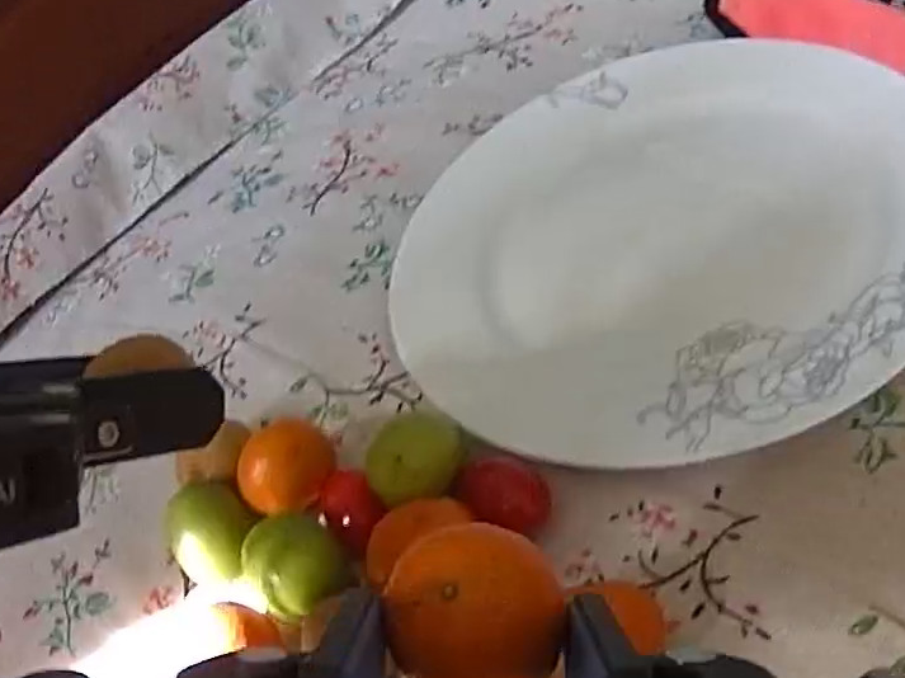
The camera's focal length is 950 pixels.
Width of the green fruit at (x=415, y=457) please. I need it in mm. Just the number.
28
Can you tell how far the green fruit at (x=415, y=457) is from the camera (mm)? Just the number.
264
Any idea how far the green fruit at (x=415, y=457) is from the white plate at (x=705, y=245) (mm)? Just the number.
124
